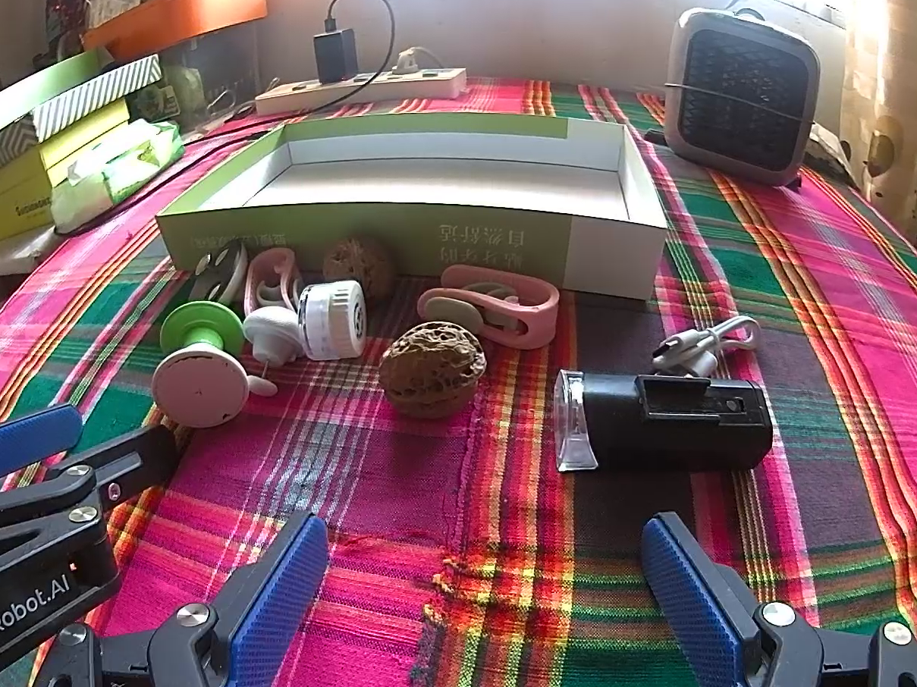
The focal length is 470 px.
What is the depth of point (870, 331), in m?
0.179
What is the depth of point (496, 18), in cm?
47.4
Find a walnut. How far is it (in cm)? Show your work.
Pixel: (434, 364)
Edges: (395, 407), (470, 333)
Apparent span = sqrt((470 - 395)^2 + (407 - 333)^2) = 105 px
Real span ≈ 3.1 cm
Depth = focal length * real span / apparent span = 470 * 3.1 / 105 = 13.9 cm
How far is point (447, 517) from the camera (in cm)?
12.4
